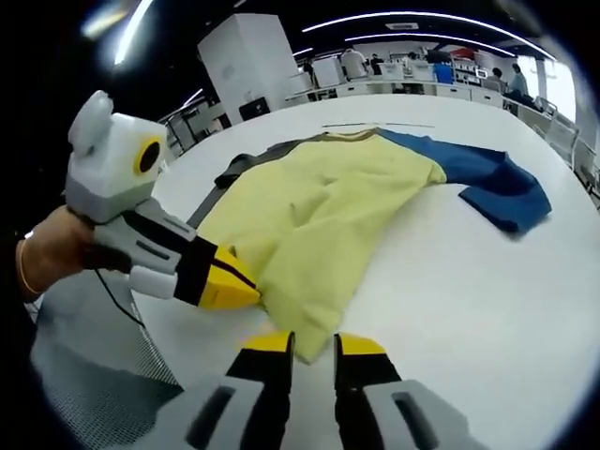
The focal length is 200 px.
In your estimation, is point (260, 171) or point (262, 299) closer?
point (262, 299)

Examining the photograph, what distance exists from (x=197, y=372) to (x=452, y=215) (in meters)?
0.279

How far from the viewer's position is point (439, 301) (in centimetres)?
11.3

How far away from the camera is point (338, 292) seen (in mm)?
134

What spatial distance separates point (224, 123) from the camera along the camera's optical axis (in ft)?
9.588

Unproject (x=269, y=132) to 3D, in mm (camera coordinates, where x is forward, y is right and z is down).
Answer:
(609, -140, -380)

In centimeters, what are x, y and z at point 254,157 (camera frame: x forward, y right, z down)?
(39.4, -12.0, -18.4)

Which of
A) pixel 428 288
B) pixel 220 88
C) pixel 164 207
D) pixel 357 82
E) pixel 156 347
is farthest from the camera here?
pixel 220 88

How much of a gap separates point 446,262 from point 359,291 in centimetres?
7.6

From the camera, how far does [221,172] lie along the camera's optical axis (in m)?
0.457

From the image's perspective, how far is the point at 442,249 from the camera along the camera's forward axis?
0.139 m

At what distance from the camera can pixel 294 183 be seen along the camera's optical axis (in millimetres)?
269

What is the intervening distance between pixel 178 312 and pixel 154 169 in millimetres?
153

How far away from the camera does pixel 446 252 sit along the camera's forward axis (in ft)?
0.445

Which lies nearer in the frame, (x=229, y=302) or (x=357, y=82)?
(x=229, y=302)

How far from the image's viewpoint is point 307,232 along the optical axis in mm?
155

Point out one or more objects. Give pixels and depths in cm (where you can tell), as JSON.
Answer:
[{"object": "garment", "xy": [319, 216]}, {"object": "blue sleeve", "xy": [497, 183]}, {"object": "table", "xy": [469, 281], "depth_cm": 11.2}, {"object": "chair", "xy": [84, 356]}]

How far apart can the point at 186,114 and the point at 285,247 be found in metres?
6.602
